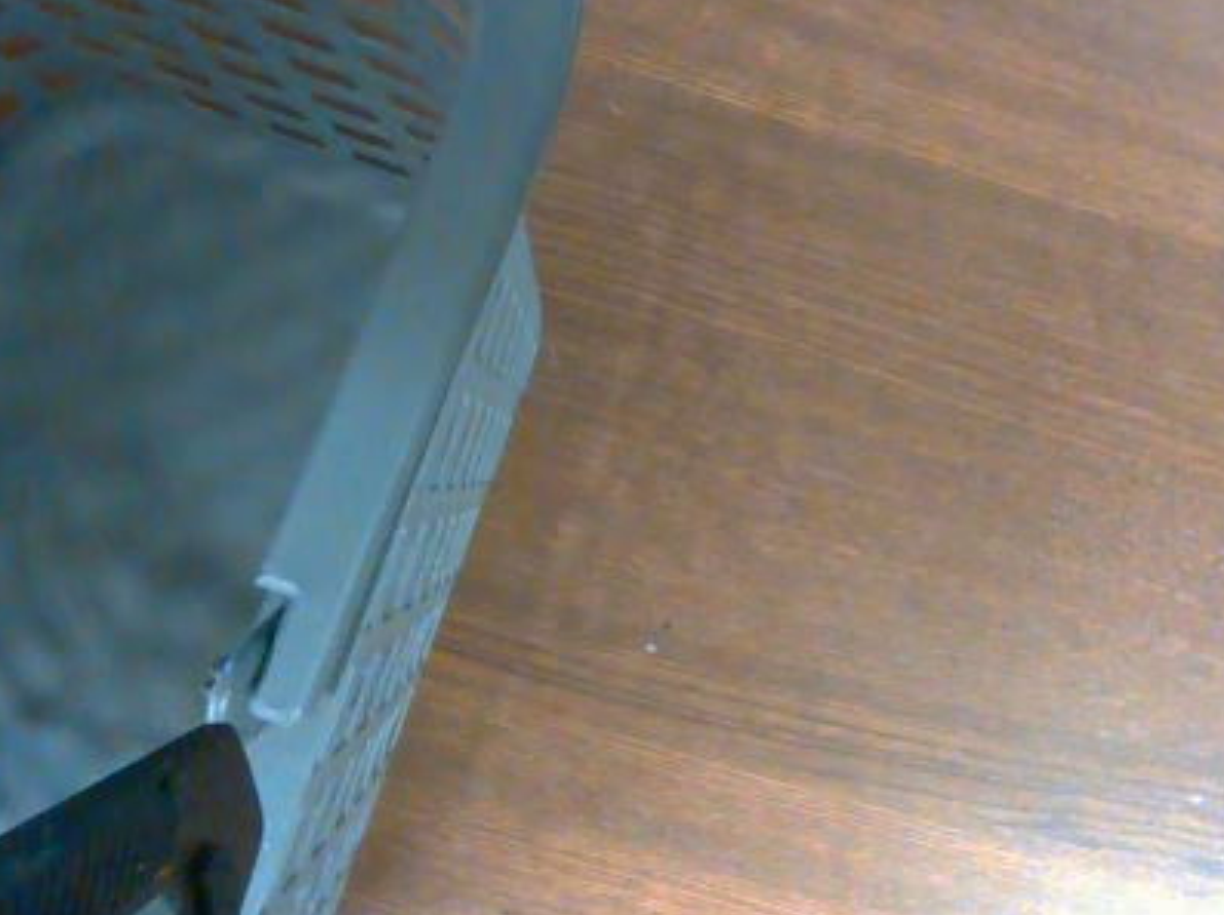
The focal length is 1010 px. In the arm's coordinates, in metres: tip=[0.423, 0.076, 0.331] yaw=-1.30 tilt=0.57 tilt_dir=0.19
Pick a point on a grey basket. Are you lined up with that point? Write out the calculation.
Grey basket: pixel (171, 84)
Going straight down, the gripper lands at: (719, 586)
Offset right in the image ≈ -0.221 m
Offset up in the image ≈ 0.198 m
Image right, in the arm's axes = (cos(yaw), sin(yaw)) = (cos(-1.30), sin(-1.30)) = (0.267, -0.964)
Image up, in the arm's axes = (-sin(yaw), cos(yaw)) = (0.964, 0.267)
Move = offset right · image right + offset up · image up = -0.221 · (0.267, -0.964) + 0.198 · (0.964, 0.267) = (0.132, 0.266) m
Target = tip + move = (0.423, 0.076) + (0.132, 0.266) = (0.555, 0.342) m
Length of the move = √(0.132² + 0.266²) = 0.297 m
Lined up (within 0.02 m)? 0.297 ≥ 0.02, so no
